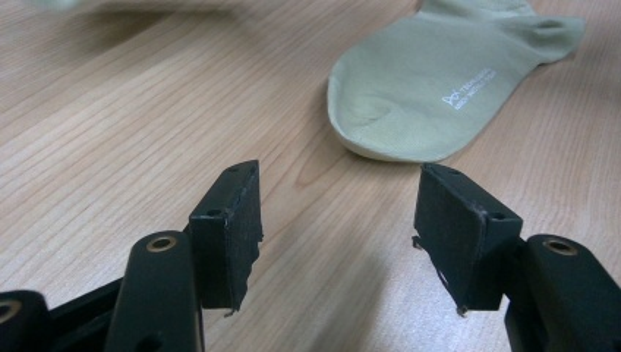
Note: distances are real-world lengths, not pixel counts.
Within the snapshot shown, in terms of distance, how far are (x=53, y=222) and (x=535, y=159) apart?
20.8cm

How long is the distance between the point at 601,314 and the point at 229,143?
0.424 feet

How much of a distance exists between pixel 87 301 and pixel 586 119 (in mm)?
226

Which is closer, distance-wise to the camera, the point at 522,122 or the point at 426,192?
the point at 426,192

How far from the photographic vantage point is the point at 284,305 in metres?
0.109

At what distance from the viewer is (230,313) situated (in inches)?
4.10

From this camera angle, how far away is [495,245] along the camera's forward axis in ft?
0.228

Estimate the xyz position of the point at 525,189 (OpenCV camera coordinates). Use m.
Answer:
(0.096, 0.006, 0.141)

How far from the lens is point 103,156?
0.438 feet

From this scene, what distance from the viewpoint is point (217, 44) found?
0.581 ft

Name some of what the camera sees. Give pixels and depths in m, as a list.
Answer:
- flat sock (431, 81): 0.172 m

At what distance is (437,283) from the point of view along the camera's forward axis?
4.58 inches

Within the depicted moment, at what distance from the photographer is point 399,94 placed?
16.4 centimetres

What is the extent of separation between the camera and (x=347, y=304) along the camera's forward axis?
11.0cm

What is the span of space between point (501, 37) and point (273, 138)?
0.163 metres

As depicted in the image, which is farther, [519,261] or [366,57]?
[366,57]

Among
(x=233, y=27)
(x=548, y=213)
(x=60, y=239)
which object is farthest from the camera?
(x=233, y=27)

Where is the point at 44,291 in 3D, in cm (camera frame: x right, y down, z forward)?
(-8.8, 3.8, 10.5)
